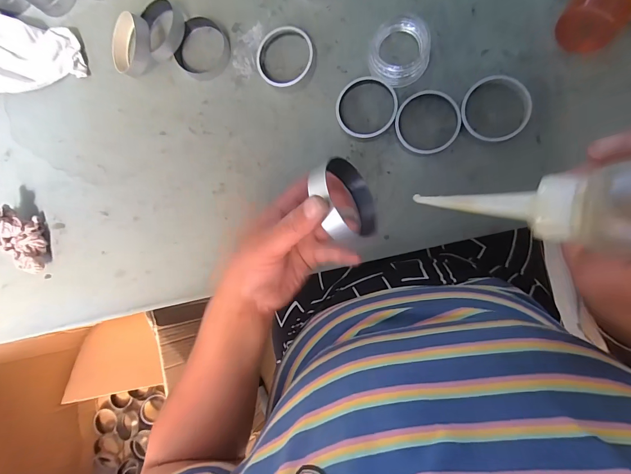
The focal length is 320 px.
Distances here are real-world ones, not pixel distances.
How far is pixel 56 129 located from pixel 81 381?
2.481 feet

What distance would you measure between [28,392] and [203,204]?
780 mm

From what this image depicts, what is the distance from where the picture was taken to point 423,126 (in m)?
0.367

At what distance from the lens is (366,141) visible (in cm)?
37.8

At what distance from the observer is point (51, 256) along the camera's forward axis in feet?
1.502

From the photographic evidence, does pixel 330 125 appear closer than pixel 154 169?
Yes

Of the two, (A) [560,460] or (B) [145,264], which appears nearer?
(A) [560,460]

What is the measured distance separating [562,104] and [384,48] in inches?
7.81

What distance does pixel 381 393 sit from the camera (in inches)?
8.57

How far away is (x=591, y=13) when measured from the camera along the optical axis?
0.295m

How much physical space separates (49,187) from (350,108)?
43.5 centimetres

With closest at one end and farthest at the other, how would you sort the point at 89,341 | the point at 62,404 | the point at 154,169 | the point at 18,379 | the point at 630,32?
the point at 630,32 → the point at 154,169 → the point at 18,379 → the point at 62,404 → the point at 89,341

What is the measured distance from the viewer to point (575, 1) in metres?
0.304

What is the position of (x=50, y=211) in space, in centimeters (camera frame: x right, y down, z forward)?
(-38.0, -3.7, 45.7)

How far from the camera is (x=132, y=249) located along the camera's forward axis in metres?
0.437

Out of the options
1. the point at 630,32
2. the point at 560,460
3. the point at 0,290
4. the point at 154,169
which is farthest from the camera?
the point at 0,290

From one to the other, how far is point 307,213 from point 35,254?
441mm

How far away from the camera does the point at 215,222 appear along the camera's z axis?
0.413 meters

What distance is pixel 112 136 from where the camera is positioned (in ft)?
1.417

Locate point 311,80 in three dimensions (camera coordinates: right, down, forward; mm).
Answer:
(-5, -190, 387)

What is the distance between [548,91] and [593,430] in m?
0.318

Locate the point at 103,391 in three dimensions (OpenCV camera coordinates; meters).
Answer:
(-0.619, 0.450, 0.929)

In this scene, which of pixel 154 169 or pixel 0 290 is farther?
pixel 0 290
